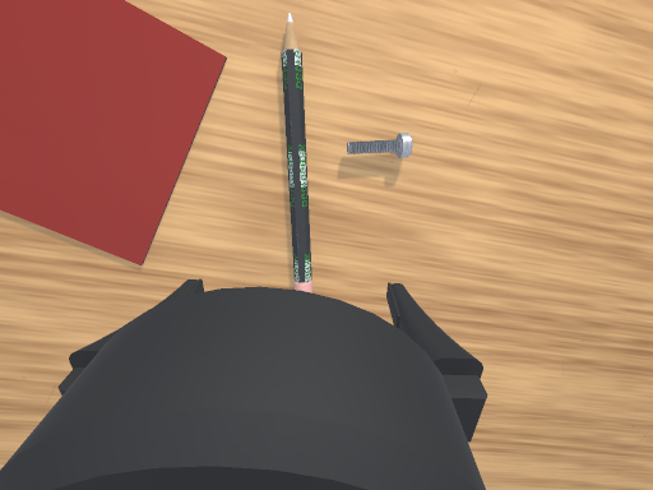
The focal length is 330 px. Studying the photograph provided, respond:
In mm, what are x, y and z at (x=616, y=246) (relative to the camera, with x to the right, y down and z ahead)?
(168, 1, 189)

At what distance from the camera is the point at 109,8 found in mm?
133

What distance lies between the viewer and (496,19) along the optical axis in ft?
0.503

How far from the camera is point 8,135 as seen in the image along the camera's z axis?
0.139 meters

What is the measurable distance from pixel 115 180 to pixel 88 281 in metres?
0.052

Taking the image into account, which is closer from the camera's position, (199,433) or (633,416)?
(199,433)

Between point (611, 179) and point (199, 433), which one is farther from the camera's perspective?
point (611, 179)

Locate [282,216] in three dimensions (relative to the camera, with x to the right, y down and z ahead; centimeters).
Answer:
(-2.2, -1.4, 16.3)

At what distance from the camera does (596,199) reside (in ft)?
0.593

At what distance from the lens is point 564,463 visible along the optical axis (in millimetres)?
224

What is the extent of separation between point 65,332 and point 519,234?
0.797ft

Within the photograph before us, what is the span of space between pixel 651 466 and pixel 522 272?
19.4 cm

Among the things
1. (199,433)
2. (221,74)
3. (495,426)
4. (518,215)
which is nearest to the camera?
(199,433)

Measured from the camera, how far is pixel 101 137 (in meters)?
0.143

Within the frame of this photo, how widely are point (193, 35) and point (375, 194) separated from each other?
0.353ft

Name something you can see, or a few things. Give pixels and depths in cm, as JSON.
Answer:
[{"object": "bolt", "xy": [383, 146], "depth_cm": 15.3}, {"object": "pencil", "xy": [296, 157], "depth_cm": 14.9}, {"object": "tile", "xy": [97, 118], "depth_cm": 14.1}]

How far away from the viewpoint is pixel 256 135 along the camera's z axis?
153 millimetres

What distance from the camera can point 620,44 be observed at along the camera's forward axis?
16.3cm
